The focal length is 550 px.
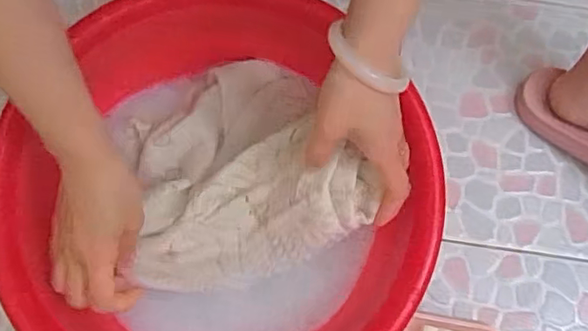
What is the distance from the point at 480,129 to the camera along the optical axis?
0.616 m

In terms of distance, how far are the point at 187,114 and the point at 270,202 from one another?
0.128m

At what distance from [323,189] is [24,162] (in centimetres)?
25.2

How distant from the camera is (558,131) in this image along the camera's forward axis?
0.589 metres

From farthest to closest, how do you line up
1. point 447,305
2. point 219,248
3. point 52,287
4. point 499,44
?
point 499,44, point 447,305, point 219,248, point 52,287

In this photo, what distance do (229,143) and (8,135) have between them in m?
0.192

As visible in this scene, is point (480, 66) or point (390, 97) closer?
point (390, 97)

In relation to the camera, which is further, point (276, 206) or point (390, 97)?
point (276, 206)

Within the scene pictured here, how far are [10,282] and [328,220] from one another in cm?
25.9

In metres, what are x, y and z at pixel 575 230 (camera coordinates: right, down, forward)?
(0.298, 0.069, 0.588)

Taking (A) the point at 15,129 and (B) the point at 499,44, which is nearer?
(A) the point at 15,129

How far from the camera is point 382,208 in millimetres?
466

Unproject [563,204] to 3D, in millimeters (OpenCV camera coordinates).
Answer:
(289, 42, 596)

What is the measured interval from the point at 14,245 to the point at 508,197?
1.576 feet

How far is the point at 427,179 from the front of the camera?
0.465 m

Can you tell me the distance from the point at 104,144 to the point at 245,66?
192 millimetres

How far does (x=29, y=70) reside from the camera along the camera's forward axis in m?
0.369

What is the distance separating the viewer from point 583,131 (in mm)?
575

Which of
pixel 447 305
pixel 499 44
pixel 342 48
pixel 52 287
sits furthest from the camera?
pixel 499 44

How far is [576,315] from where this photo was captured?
1.868 feet

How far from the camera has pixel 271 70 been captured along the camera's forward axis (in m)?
0.571

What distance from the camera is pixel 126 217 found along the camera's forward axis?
433mm

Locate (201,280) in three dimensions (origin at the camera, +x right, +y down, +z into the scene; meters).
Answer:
(-0.085, 0.105, 0.510)
